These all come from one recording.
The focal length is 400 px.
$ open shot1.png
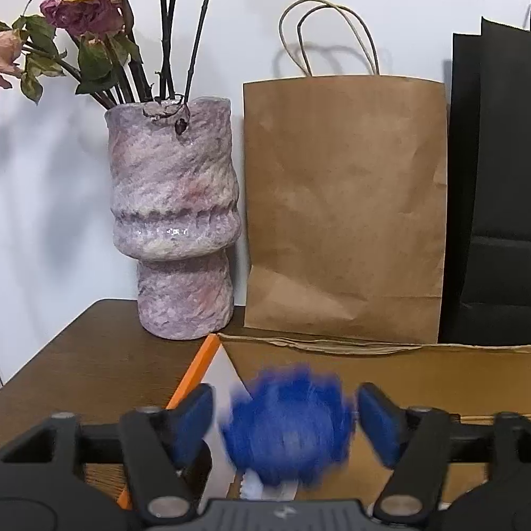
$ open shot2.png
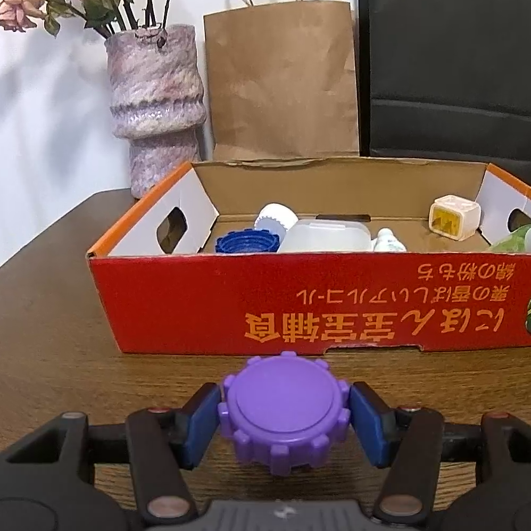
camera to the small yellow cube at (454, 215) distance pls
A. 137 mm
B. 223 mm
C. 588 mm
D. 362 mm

D

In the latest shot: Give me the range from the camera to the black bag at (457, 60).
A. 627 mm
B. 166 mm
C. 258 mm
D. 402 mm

D

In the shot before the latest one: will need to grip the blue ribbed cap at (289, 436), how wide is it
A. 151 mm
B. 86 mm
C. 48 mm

C

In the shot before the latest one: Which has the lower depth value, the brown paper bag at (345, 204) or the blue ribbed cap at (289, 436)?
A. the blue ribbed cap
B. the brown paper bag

A

